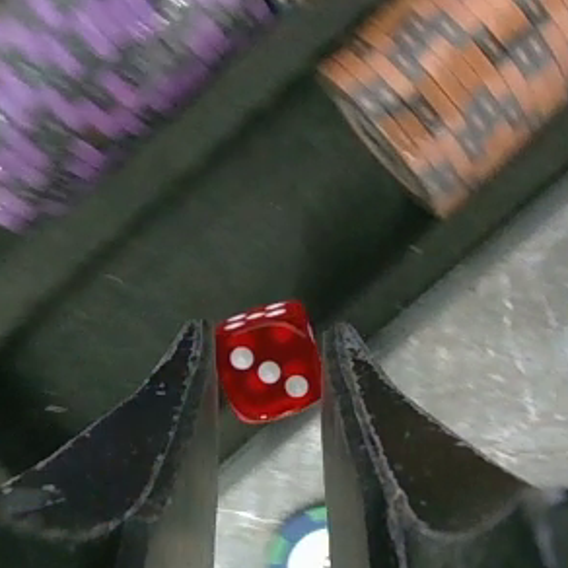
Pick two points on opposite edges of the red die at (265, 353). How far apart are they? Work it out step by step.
Actual size ≈ 2.0 cm
Endpoints: (254, 310), (283, 417)
Apparent size = sqrt((283 - 254)^2 + (417 - 310)^2) = 111 px
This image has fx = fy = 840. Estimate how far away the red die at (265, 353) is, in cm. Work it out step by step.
Depth = focal length * actual size / apparent size = 840 * 2.0 / 111 = 15.1 cm
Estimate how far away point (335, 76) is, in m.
0.16
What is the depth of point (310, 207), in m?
0.19
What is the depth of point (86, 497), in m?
0.07
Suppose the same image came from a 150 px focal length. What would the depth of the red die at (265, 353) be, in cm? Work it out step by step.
Depth = focal length * actual size / apparent size = 150 * 2.0 / 111 = 2.7 cm
